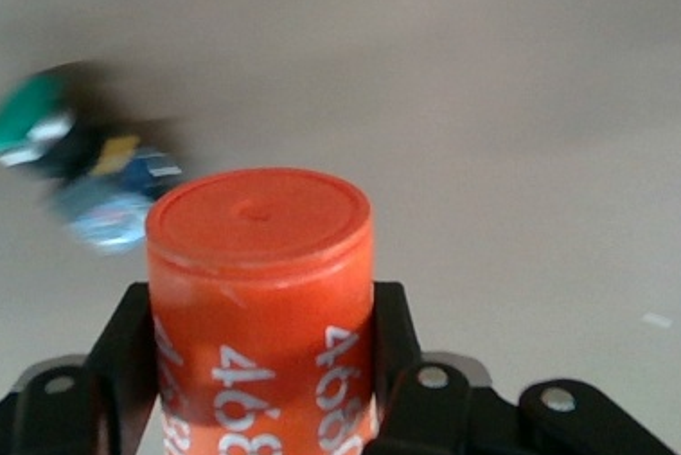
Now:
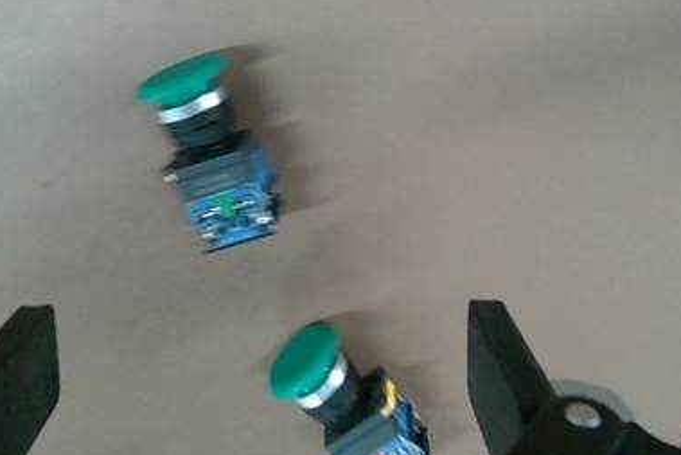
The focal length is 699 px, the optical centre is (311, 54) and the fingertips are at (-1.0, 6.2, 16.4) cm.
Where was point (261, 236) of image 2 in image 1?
out of view
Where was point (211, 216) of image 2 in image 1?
out of view
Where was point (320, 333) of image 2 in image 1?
[32, 87]
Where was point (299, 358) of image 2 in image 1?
[2, 114]
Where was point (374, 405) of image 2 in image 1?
[102, 161]
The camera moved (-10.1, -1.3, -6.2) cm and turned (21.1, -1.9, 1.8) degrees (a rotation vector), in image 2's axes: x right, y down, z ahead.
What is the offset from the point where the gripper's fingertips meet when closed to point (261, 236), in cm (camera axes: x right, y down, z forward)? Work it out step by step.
In image 1: out of view, so can't triangulate
Estimated depth ≈ 29.4 cm
Right of the camera = (x - centre x) × depth / focal length = (261 - 311) × 29.4 / 699 = -2.1 cm
Down from the camera = (y - centre y) × depth / focal length = (236 - 54) × 29.4 / 699 = 7.7 cm
Offset = (right, down, depth) - fingertips = (-2.1, 7.7, 29.4) - (-1.0, 6.2, 16.4) = (-1.1, 1.5, 13.0) cm
Between the fingers? no
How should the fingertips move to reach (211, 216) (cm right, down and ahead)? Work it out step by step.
In image 1: out of view, so can't triangulate
Estimated depth ≈ 29.1 cm
Right of the camera = (x - centre x) × depth / focal length = (211 - 311) × 29.1 / 699 = -4.2 cm
Down from the camera = (y - centre y) × depth / focal length = (216 - 54) × 29.1 / 699 = 6.7 cm
Offset = (right, down, depth) - fingertips = (-4.2, 6.7, 29.1) - (-1.0, 6.2, 16.4) = (-3.2, 0.5, 12.7) cm
Between the fingers? no
